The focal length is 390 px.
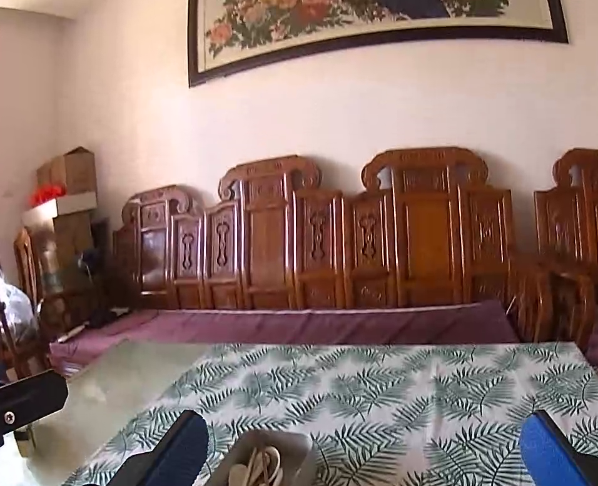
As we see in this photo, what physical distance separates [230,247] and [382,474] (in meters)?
1.443

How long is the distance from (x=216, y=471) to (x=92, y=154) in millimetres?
2279

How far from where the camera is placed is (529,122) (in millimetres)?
1326

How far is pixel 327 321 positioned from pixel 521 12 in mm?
1556

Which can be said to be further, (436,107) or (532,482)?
(436,107)

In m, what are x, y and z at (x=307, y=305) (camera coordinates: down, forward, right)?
(0.267, 1.637, 0.035)

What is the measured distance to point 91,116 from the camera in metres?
2.150

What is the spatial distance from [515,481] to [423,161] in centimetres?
129.3

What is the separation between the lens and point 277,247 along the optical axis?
1.709m

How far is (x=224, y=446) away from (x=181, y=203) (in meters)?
1.530

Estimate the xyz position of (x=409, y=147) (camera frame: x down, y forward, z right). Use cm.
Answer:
(-40.7, 153.3, 44.4)

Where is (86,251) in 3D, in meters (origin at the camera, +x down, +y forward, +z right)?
(0.000, 1.865, -1.159)

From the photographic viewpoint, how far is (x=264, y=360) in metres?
0.911

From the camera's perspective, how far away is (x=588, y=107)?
1.207 m

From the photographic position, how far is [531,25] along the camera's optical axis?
4.049ft

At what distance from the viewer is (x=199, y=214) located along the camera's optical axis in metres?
1.889

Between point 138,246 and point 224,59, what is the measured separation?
3.552 feet

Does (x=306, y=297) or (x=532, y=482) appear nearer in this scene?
(x=532, y=482)

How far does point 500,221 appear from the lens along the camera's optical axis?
1361 millimetres

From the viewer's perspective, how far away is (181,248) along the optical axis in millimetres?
1920

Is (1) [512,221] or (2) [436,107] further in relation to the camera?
(2) [436,107]

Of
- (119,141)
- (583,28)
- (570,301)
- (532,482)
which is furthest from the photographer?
(119,141)

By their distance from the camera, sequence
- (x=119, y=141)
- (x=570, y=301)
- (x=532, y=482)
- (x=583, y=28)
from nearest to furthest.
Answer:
(x=532, y=482)
(x=570, y=301)
(x=583, y=28)
(x=119, y=141)
